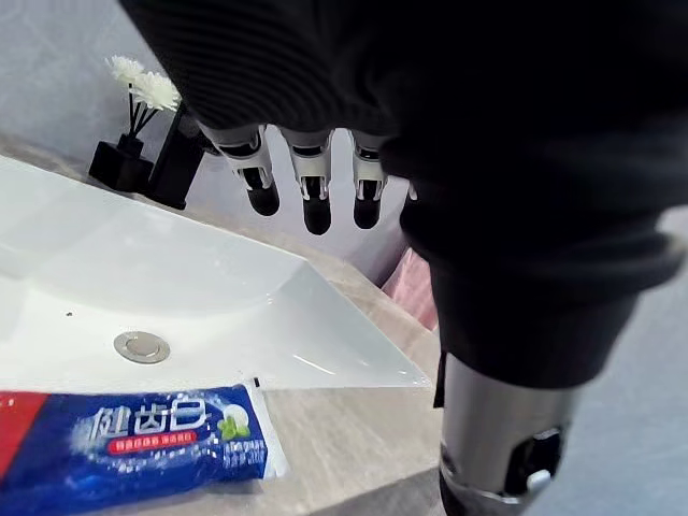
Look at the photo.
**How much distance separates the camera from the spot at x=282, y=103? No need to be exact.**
approximately 7 centimetres

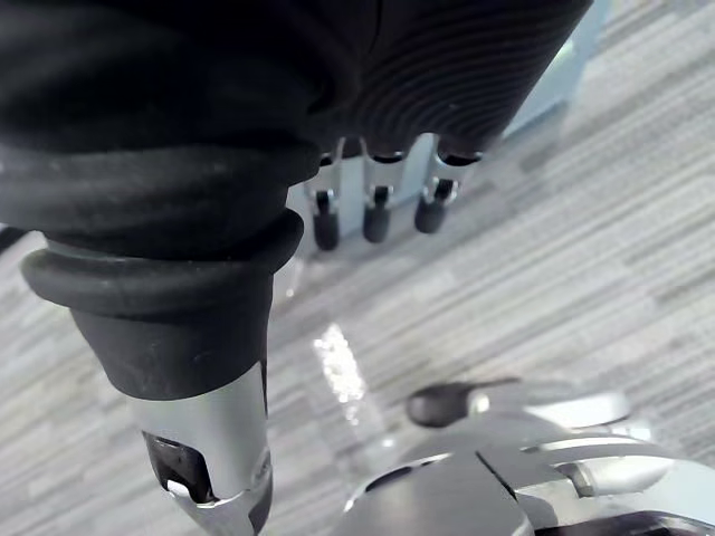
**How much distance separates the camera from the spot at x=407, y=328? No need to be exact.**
approximately 57 centimetres

